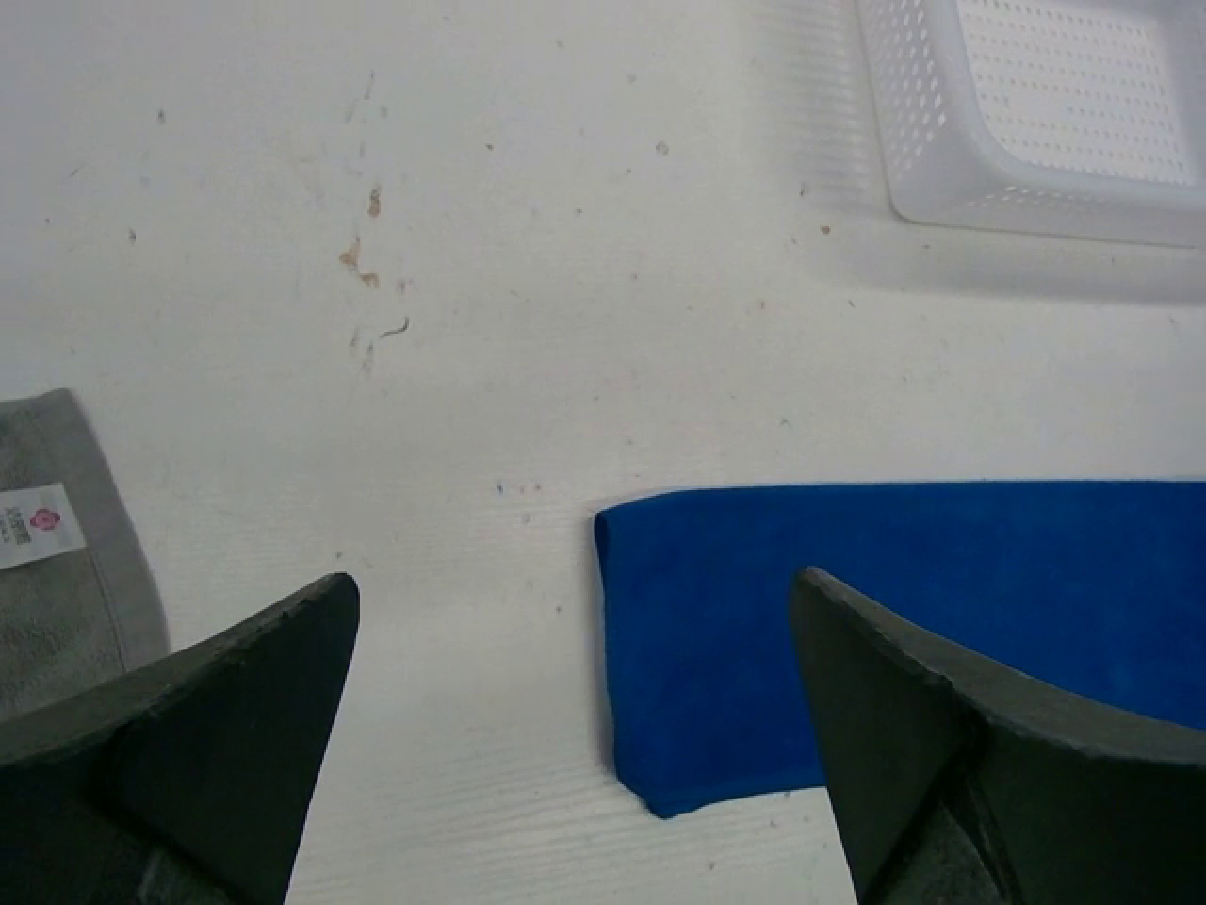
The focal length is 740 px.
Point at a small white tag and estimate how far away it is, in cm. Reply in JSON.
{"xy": [40, 526], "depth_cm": 28.3}
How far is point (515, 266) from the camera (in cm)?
37.5
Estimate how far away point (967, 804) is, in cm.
7.8
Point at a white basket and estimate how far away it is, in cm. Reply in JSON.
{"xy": [1037, 114], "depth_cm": 50.2}
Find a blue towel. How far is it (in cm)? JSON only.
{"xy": [1069, 579], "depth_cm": 42.4}
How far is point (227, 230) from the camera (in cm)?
33.8
